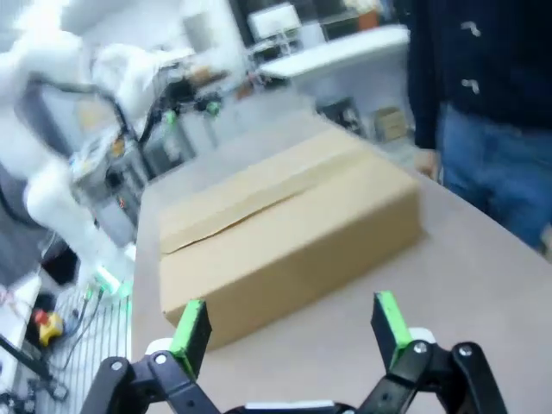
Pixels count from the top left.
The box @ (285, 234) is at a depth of 371 mm.
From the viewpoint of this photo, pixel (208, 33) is 5241 mm away.
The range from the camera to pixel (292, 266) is 359 mm.
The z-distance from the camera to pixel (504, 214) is 495 mm.
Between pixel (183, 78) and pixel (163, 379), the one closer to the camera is pixel (163, 379).
